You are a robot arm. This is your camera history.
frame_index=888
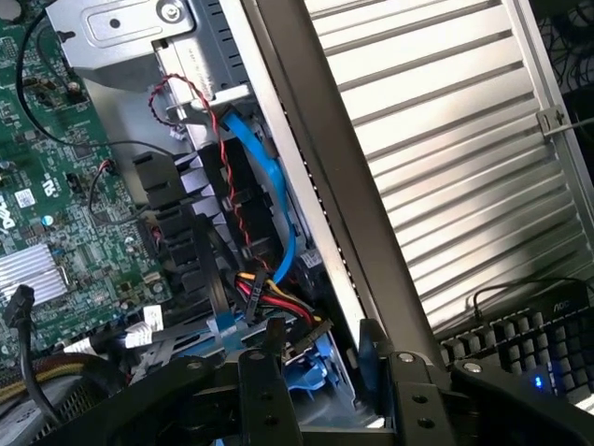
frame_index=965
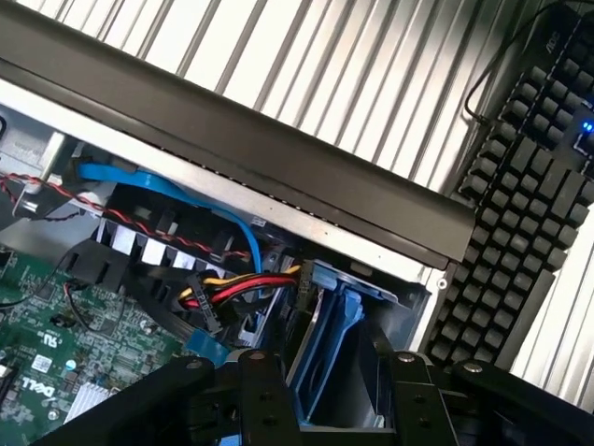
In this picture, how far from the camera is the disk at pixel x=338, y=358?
22.2 cm
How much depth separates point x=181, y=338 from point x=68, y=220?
17.1 cm
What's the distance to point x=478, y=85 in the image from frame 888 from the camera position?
43.0 cm
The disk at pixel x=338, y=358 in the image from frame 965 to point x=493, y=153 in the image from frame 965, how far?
23.6 cm
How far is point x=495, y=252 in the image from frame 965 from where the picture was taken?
32.7 cm
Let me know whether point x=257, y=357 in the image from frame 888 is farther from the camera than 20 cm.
no
